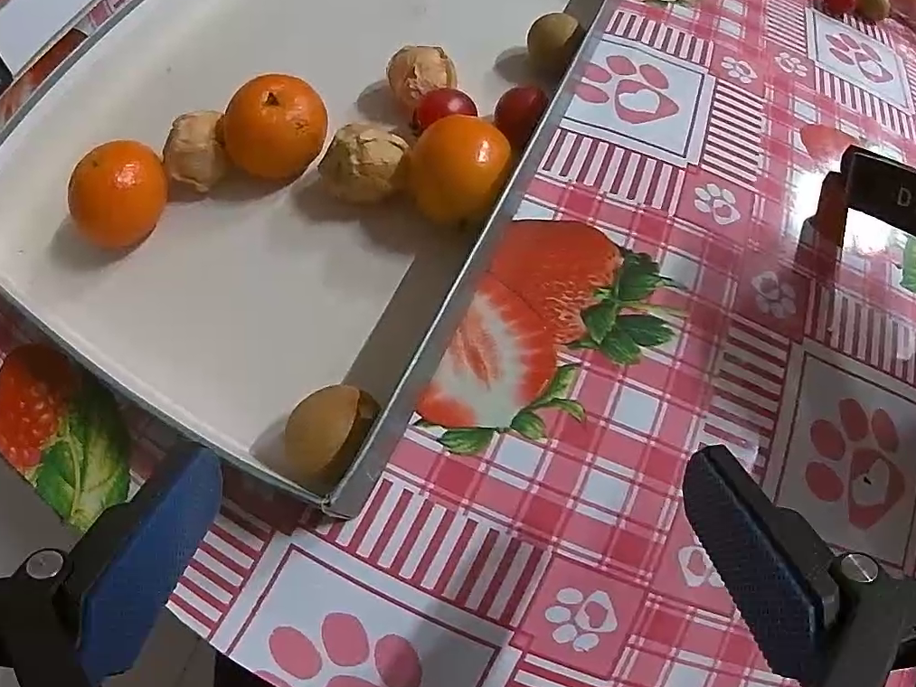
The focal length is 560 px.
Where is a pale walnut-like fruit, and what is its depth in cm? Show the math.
Location: (361, 167)
Edges: (353, 203), (372, 125)
Size in pixels = sqrt((372 - 353)^2 + (203 - 125)^2) = 80 px
Real size: about 2.6 cm
Depth = focal length * real size / size in pixels = 560 * 2.6 / 80 = 18.2 cm
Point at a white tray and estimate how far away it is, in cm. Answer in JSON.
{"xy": [260, 294], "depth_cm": 17.6}
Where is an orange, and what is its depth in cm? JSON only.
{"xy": [119, 184], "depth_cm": 16.5}
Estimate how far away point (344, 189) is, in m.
0.179
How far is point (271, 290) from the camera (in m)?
0.177
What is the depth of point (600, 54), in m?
0.235
